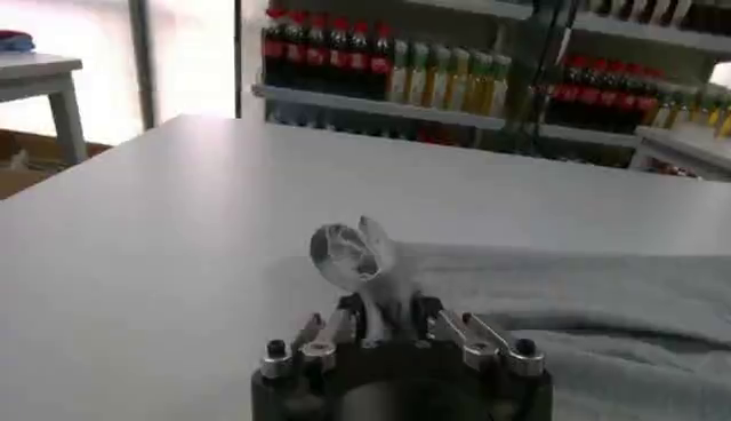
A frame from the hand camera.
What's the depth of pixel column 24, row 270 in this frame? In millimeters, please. 200 mm
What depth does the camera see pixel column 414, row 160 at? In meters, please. 0.436 m
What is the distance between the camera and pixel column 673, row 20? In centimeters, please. 122.0 cm
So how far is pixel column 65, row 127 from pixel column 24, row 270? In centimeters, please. 95.6 cm
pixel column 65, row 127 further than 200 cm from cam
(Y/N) N
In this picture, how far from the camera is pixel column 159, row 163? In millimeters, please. 343 mm
